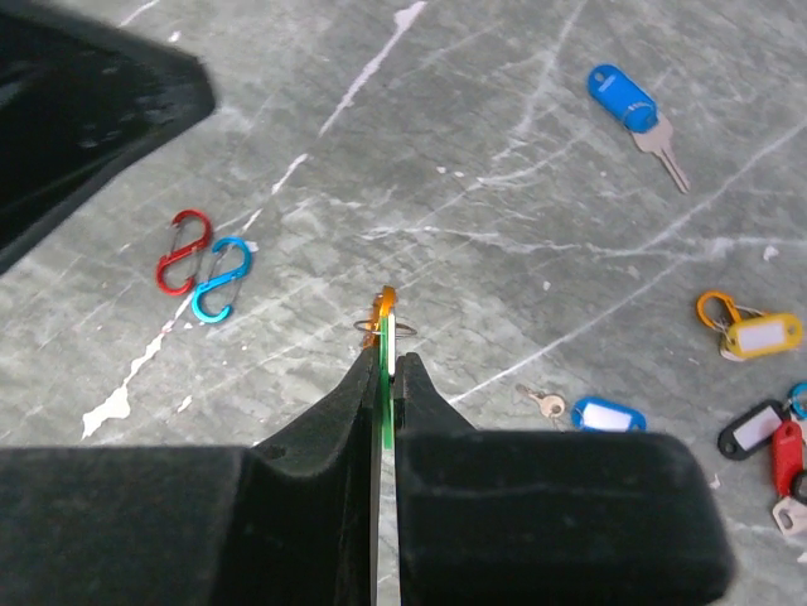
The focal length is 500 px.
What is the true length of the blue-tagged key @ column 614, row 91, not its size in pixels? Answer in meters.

Around 0.049 meters.

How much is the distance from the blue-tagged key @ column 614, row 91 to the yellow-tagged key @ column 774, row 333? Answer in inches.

Around 6.8 inches.

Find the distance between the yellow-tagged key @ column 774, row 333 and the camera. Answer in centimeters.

Around 29.4 centimeters.

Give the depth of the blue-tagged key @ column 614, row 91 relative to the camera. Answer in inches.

Around 11.4 inches.

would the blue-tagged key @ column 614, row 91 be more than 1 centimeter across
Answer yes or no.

Yes.

